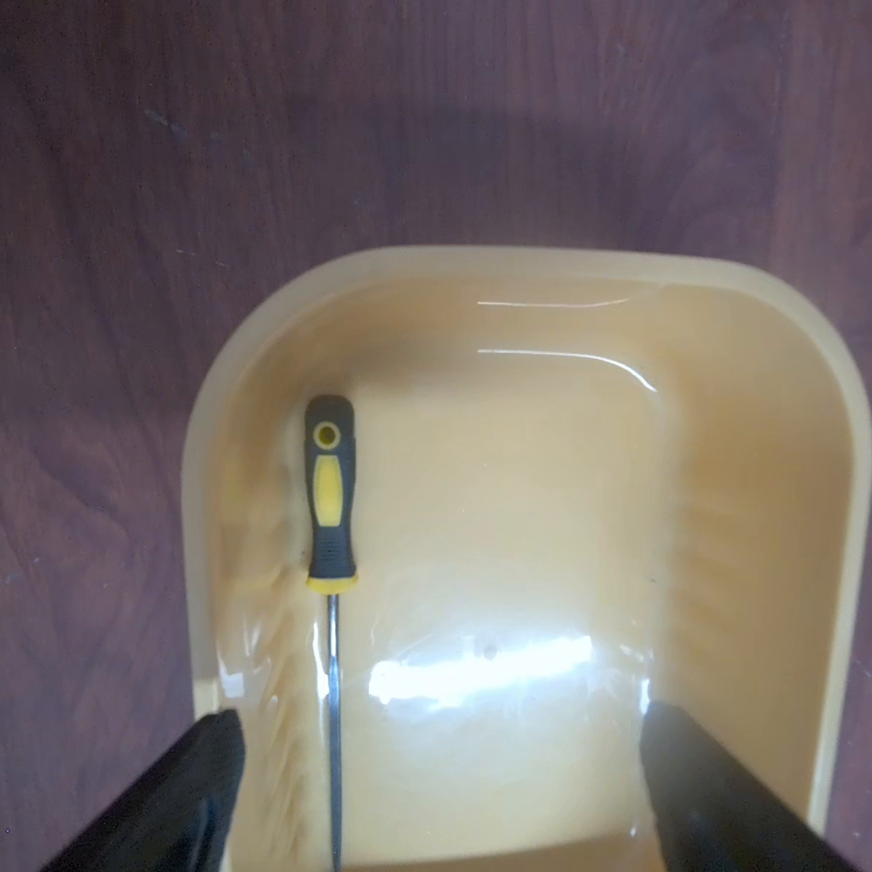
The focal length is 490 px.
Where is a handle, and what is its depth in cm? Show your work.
Location: (328, 410)
Edges: (329, 395), (331, 594)
Size in the image = sqrt((331 - 329)**2 + (594 - 395)**2) = 199 px
True size ~ 6.3 cm
Distance = focal length * true size / size in the image = 490 * 6.3 / 199 = 15.5 cm
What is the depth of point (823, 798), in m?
0.136
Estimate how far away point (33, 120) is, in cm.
14.9
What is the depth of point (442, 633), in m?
0.185
